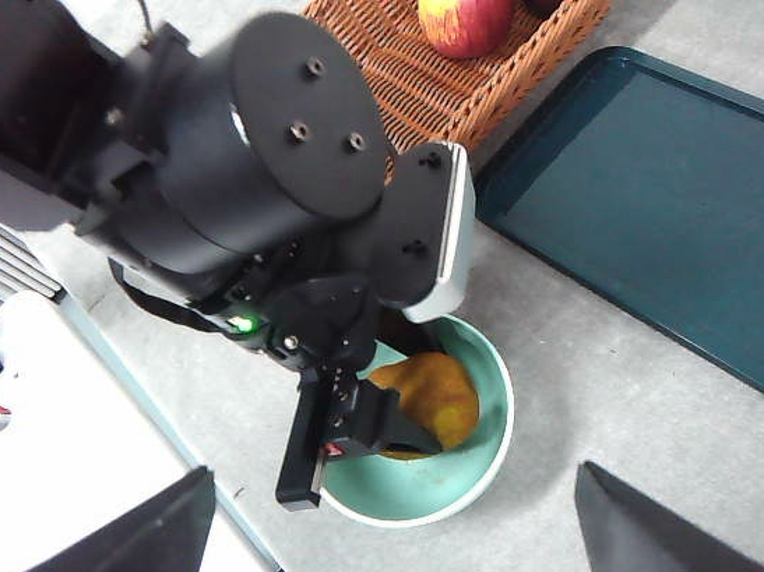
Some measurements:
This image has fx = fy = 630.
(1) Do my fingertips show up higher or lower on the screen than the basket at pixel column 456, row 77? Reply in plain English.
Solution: In the image, the fingertips appear lower than the basket at pixel column 456, row 77.
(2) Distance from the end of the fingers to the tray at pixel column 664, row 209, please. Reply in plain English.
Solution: 0.334 meters in a straight line.
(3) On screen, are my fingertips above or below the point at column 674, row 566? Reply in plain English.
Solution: The fingertips appear above the point at column 674, row 566 in the 2D image.
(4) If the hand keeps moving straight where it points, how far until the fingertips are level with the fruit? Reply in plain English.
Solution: It's 0.182 meters.
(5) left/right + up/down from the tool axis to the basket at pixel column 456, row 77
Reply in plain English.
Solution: The offset is 0.047 meters to the right and 0.080 meters up.
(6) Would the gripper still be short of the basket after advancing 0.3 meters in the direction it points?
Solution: yes
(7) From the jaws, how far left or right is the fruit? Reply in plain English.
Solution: Approximately 0.016 meters to the right.
